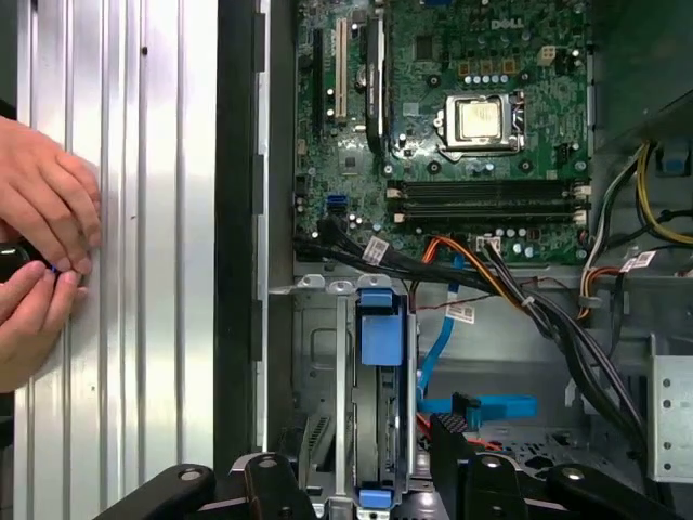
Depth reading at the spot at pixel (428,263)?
Maybe 30.4cm.
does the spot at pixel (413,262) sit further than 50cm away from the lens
nope
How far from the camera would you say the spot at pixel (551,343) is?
36.7cm from the camera.
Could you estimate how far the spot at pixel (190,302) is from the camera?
Somewhere near 40.9cm.
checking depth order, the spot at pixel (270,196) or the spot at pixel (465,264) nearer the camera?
The spot at pixel (270,196), it seems.
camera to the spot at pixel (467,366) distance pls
About 37.6cm from the camera.
